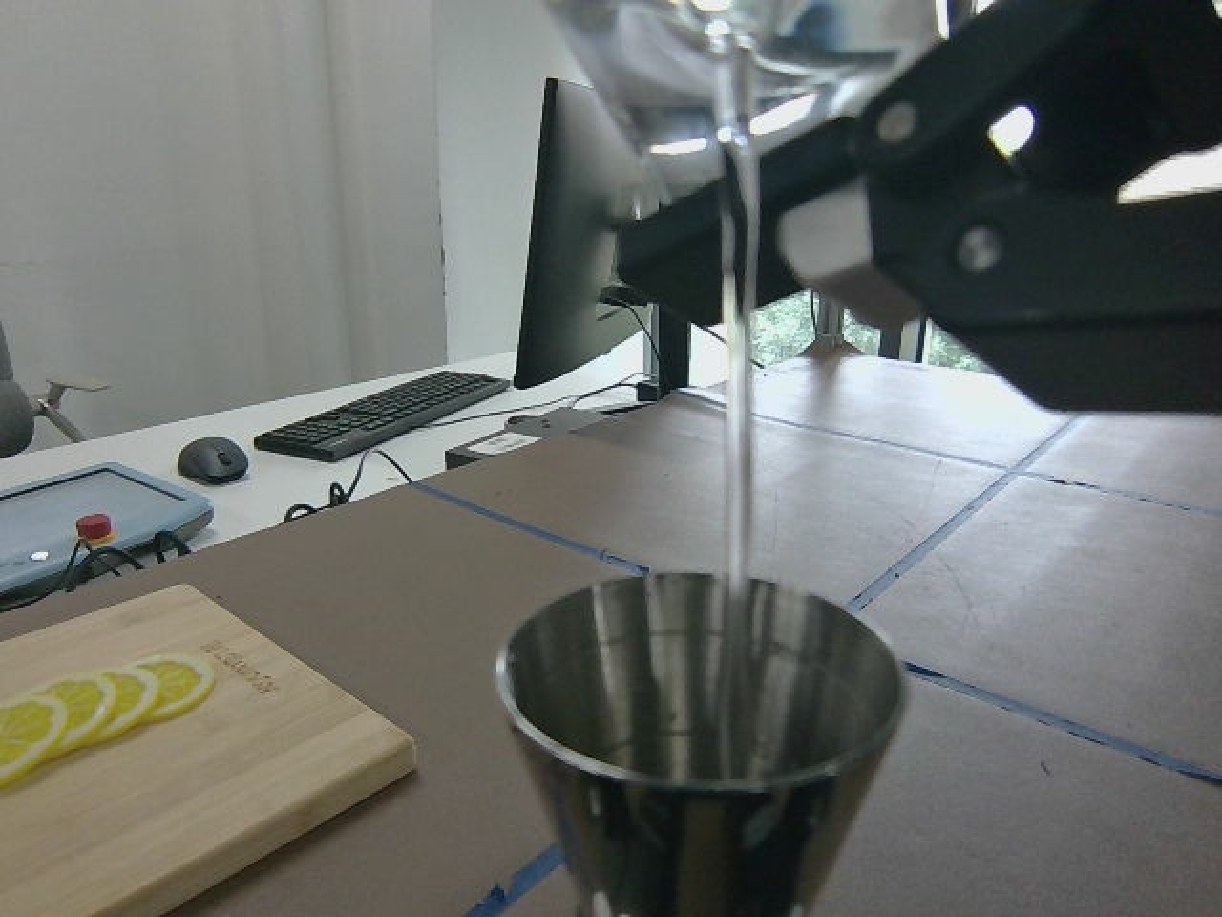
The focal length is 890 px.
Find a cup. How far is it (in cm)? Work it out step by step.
Location: (673, 826)
Opposite edges: (520, 745), (884, 745)
Apparent span = 884 - 520 = 364 px
Physical span ≈ 8.6 cm
Depth = focal length × physical span / apparent span = 890 × 8.6 / 364 = 21.0 cm
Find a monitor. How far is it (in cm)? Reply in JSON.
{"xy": [579, 306], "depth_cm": 104.8}
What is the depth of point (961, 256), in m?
0.14
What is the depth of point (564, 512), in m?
0.73
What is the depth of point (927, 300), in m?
0.14
